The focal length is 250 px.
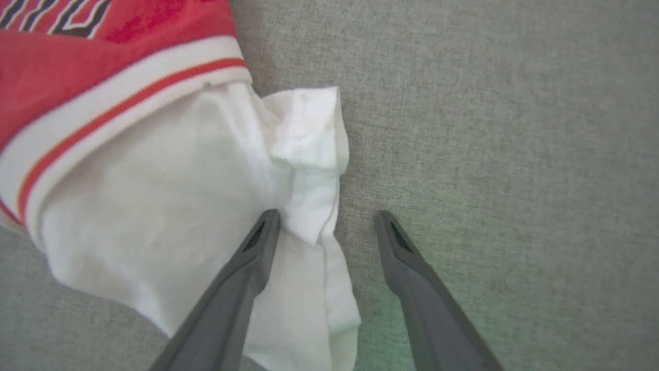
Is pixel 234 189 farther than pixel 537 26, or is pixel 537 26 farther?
pixel 537 26

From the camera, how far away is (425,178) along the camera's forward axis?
102 mm

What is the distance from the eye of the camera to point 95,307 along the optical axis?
97 millimetres

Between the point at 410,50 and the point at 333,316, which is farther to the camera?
the point at 410,50

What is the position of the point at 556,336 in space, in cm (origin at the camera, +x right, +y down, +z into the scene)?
(9.0, 5.9, 9.5)

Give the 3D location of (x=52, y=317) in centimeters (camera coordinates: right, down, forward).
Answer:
(-11.0, 5.3, 9.6)

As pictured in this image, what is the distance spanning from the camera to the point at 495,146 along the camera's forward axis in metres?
0.105

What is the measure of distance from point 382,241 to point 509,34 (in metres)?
0.117

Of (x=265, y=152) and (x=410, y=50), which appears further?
(x=410, y=50)

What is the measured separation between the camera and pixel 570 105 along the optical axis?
0.362 ft

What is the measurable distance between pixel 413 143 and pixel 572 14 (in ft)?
0.389

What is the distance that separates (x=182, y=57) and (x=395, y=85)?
0.081m

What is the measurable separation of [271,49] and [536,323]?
15.6 cm

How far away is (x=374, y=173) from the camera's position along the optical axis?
0.336ft

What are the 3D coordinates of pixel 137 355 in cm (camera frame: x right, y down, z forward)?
(-7.3, 6.6, 9.4)

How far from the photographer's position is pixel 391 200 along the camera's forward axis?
10.1cm

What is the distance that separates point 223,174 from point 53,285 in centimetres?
8.7

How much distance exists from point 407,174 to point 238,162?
6.5 centimetres

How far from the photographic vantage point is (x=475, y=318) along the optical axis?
9.5 cm

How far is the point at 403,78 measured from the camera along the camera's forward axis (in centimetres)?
11.0

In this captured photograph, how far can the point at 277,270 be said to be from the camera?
95mm
